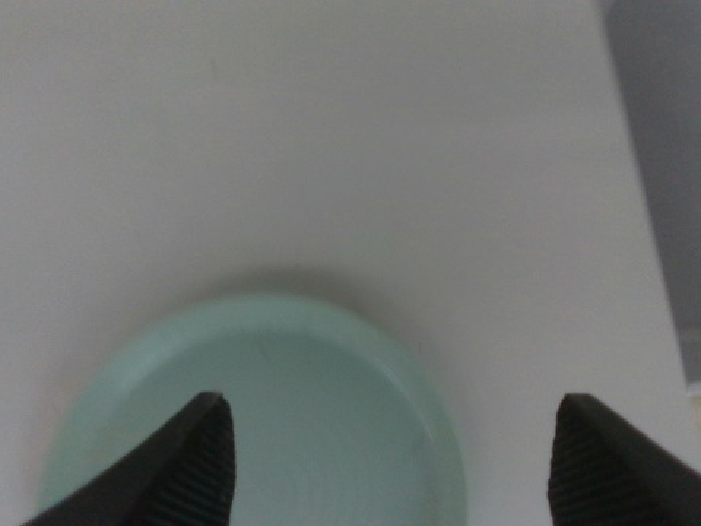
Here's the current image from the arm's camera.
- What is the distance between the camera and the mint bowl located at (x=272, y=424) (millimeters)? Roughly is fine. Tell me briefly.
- Close to 307 millimetres.
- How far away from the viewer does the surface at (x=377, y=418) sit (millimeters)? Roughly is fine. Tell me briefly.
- Approximately 309 millimetres.
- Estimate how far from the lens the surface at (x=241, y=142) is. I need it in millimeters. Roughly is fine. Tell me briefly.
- Maybe 355 millimetres.
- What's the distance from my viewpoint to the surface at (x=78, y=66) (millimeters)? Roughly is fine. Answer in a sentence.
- It's 364 millimetres away.
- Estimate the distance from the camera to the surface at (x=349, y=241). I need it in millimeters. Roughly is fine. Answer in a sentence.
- The camera is 339 millimetres from the surface at (x=349, y=241).
